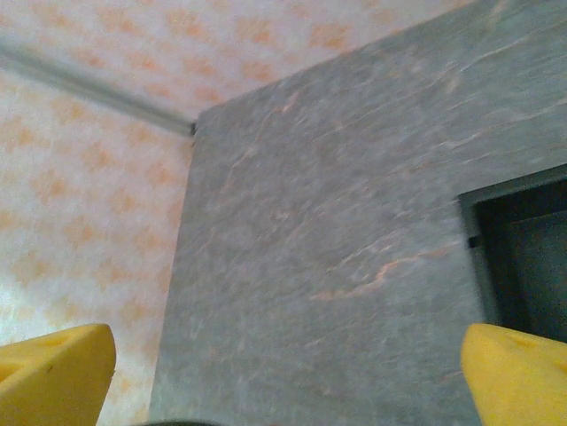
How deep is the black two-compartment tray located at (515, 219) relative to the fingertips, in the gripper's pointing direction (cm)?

17.1 cm

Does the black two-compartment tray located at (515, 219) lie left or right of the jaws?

Right

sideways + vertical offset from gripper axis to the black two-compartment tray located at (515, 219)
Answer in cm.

Right by 17.9 cm; down by 5.2 cm

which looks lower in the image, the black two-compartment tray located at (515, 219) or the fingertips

The fingertips

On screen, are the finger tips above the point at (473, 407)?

Yes

